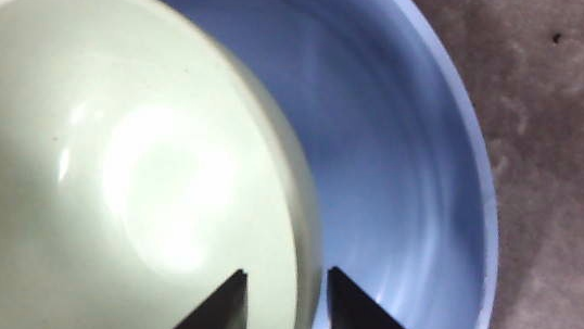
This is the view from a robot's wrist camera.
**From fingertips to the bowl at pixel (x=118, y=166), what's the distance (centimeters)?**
The bowl at pixel (x=118, y=166) sits 8.8 cm from the gripper's fingertips.

